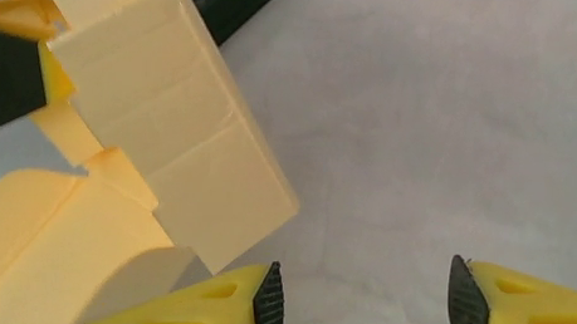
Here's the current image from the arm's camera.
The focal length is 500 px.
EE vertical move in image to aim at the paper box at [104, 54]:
Up.
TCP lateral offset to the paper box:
0.076 m left.
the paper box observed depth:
0.144 m.
